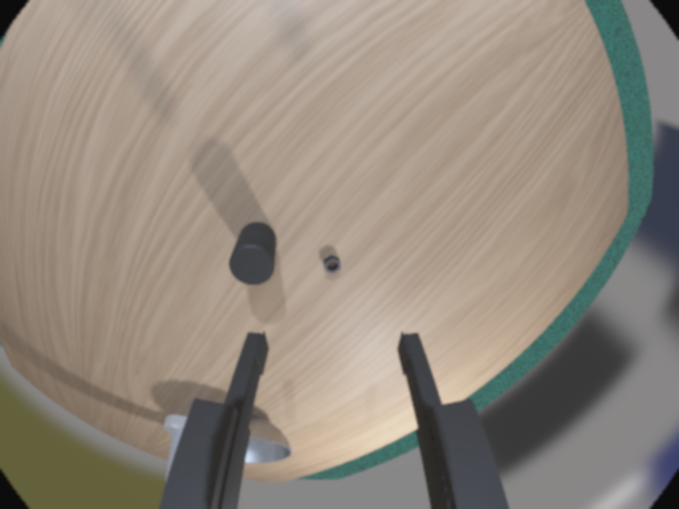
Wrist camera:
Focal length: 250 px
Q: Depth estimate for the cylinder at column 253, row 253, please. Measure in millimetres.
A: 145 millimetres.
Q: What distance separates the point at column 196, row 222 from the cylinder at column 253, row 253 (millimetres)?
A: 66 millimetres.
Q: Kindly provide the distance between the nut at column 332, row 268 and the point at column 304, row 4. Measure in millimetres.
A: 207 millimetres.
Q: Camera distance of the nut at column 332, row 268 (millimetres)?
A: 207 millimetres.
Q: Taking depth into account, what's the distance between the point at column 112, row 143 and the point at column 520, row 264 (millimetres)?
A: 443 millimetres.
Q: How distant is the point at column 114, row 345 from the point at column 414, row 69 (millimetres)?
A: 424 millimetres.
